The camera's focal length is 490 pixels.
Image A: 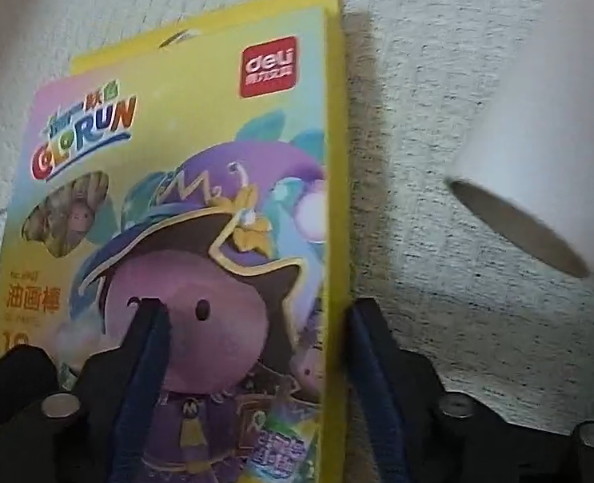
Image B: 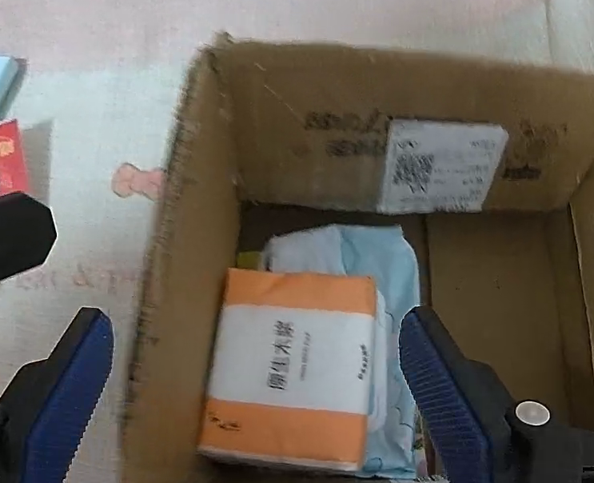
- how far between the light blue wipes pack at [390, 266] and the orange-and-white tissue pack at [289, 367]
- ~11.0 cm
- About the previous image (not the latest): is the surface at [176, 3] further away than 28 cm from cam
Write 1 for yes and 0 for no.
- 0
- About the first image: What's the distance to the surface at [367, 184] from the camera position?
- ~13.6 cm
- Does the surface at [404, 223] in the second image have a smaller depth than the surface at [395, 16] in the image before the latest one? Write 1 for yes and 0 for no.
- 0
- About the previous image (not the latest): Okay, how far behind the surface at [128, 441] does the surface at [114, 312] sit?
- ~5.0 cm
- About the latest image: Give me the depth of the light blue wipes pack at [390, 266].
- ~33.3 cm
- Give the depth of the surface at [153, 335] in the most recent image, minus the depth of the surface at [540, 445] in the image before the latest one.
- 11.1 cm
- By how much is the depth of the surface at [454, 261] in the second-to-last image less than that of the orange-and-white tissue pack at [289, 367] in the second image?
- 13.9 cm
